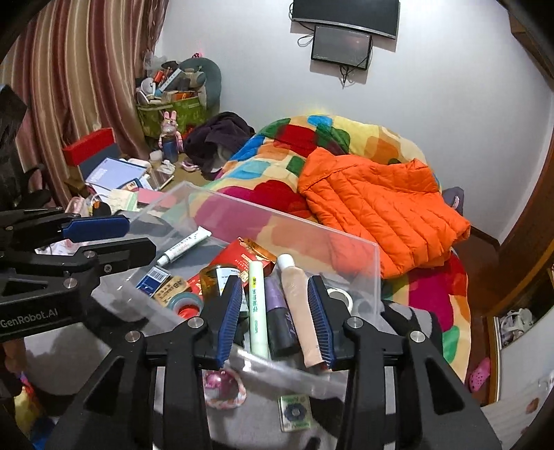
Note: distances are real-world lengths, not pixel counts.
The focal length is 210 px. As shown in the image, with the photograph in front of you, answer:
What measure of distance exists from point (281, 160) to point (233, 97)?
51.77 inches

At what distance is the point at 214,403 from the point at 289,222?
0.201 m

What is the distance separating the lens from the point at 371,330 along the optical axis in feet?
0.227

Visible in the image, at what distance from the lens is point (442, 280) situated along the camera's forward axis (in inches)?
16.17

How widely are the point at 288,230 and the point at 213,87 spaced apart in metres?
1.737

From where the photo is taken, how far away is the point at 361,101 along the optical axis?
1.253 m

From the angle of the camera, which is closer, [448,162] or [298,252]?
[298,252]

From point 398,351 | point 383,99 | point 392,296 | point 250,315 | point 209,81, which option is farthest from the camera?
point 209,81

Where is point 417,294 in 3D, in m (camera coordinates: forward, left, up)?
(0.388, -0.329, -0.146)

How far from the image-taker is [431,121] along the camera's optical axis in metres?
1.095

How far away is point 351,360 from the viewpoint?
0.203 ft

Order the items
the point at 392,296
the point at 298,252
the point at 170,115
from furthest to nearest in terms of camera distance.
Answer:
the point at 170,115
the point at 392,296
the point at 298,252

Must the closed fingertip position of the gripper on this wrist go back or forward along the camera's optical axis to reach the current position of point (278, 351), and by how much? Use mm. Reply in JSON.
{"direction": "forward", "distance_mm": 39}

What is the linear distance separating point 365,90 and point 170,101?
144.6 centimetres

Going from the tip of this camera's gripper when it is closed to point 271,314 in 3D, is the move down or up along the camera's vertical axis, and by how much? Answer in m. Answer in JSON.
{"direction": "down", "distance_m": 0.044}

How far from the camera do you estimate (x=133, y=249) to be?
112 millimetres

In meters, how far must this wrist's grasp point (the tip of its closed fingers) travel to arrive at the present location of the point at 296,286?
0.093

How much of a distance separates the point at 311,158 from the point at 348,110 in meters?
1.062

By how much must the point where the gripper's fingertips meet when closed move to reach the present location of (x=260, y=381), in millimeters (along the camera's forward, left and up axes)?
(29, 12, -101)

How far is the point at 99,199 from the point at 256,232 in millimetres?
727

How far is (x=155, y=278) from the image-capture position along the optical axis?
217mm

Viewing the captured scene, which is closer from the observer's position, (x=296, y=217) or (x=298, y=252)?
(x=296, y=217)

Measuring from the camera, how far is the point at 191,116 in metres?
1.439

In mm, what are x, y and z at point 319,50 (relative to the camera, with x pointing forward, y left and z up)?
(1051, -319, 1228)

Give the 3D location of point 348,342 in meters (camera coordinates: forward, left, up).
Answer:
(0.069, -0.028, -0.042)

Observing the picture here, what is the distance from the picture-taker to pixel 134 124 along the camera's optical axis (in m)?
1.388

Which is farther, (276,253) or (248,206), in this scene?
(276,253)
